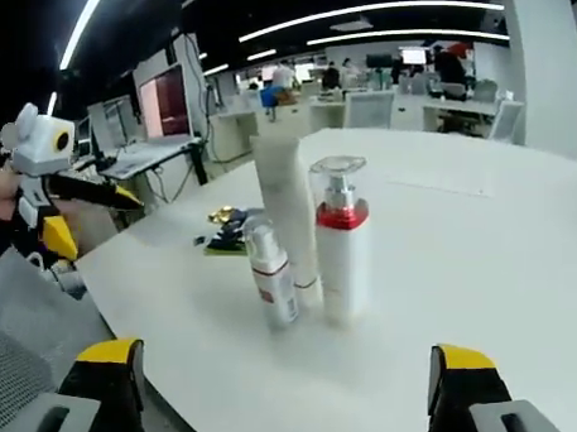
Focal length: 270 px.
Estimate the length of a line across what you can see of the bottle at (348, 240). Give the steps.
True span ≈ 4.5 cm
Endpoints: (317, 243), (370, 239)
Apparent span = √((370 − 317)² + (243 − 239)²) = 53 px
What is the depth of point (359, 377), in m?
0.200
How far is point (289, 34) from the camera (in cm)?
453.3
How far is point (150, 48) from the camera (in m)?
0.550
